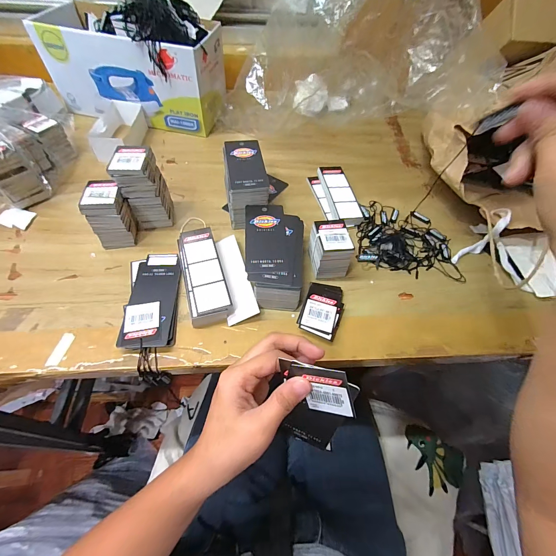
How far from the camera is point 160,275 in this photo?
13.67 inches

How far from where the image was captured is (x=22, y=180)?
37.8 centimetres

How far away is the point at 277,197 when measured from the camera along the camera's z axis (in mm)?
449

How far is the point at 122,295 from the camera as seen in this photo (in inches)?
13.04

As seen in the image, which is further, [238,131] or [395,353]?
[238,131]

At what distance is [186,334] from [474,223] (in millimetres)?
434

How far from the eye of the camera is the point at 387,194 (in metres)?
0.465

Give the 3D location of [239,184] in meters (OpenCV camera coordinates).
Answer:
(-0.049, -0.118, 0.364)

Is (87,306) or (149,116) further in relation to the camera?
(149,116)

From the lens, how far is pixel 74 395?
75.9 centimetres

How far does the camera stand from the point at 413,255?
38.9 centimetres

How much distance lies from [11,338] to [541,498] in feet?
1.586

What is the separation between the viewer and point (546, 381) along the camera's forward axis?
0.657 ft

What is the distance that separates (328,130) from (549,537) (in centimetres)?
59.8

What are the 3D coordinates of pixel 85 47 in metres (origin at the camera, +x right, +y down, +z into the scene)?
(-0.296, -0.354, 0.445)

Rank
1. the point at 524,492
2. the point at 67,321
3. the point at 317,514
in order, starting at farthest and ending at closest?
1. the point at 317,514
2. the point at 67,321
3. the point at 524,492

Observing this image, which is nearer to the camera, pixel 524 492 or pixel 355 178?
pixel 524 492

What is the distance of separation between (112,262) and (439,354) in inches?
15.87

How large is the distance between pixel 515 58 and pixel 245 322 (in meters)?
0.572

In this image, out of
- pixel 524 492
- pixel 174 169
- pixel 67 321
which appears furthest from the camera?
pixel 174 169

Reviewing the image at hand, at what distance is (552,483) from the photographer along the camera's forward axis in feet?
0.668

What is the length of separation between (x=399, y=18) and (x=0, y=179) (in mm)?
495

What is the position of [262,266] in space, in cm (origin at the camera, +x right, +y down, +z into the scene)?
(-1.7, -1.3, 32.4)
